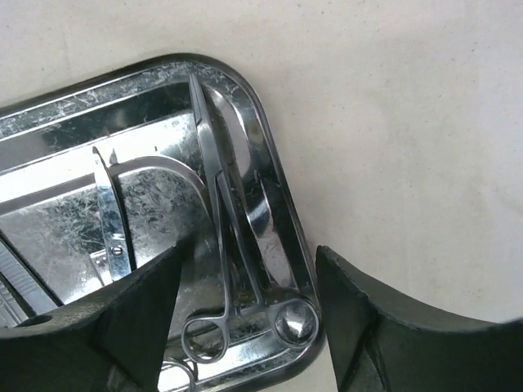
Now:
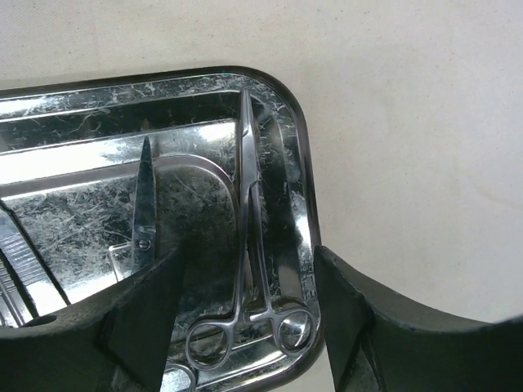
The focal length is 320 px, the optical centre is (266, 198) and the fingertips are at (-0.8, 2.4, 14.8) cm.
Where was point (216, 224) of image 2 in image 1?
[189, 222]
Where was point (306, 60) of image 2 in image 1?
[286, 62]
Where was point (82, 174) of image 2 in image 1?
[51, 189]
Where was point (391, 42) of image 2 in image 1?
[393, 35]
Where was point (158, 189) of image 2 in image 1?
[124, 195]
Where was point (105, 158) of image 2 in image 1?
[69, 171]
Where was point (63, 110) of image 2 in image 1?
[18, 132]
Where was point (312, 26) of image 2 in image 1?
[291, 24]
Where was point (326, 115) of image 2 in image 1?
[311, 122]
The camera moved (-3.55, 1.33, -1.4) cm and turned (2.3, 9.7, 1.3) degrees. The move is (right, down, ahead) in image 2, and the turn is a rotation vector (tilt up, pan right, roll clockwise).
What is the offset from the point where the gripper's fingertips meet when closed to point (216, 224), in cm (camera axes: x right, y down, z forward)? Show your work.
Match in image 1: (189, 222)
Lens distortion: small
Corrected for the turn = (189, 222) rotated by (-2.3, -9.7, -1.3) degrees = (129, 239)
Shift in x = 129 − 216 = -87 px
Pixels from centre = 129 − 266 = -137 px
Depth = (focal length × move right − pixels from centre × move ahead) / shift = (320 × (-3.55) − (-137) × (-1.4)) / (-87) = (-1136 − 191.8) / (-87) = -1327.8 / (-87) = 15.3 cm
Right of the camera = (x − centre x) × depth / focal length = (216 − 266) × 15.3 / 320 = -2.4 cm
Down from the camera = (y − centre y) × depth / focal length = (224 − 198) × 15.3 / 320 = 1.2 cm
Offset = (right, down, depth) − fingertips = (-2.4, 1.2, 15.3) − (-0.8, 2.4, 14.8) = (-1.6, -1.2, 0.5) cm
Would closing now pinch that exact spot? maybe
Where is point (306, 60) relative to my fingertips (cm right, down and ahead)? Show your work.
Match in image 1: (286, 62)
Lens distortion: small
Corrected for the turn = (286, 62) rotated by (-2.3, -9.7, -1.3) degrees = (229, 77)
Shift in x = 229 − 306 = -77 px
Pixels from centre = 229 − 266 = -37 px
Depth = (focal length × move right − pixels from centre × move ahead) / shift = (320 × (-3.55) − (-37) × (-1.4)) / (-77) = (-1136 − 51.8) / (-77) = -1187.8 / (-77) = 15.4 cm
Right of the camera = (x − centre x) × depth / focal length = (306 − 266) × 15.4 / 320 = 1.9 cm
Down from the camera = (y − centre y) × depth / focal length = (60 − 198) × 15.4 / 320 = -6.6 cm
Offset = (right, down, depth) − fingertips = (1.9, -6.6, 15.4) − (-0.8, 2.4, 14.8) = (2.7, -9.0, 0.6) cm
Would closing now pinch that exact spot? no
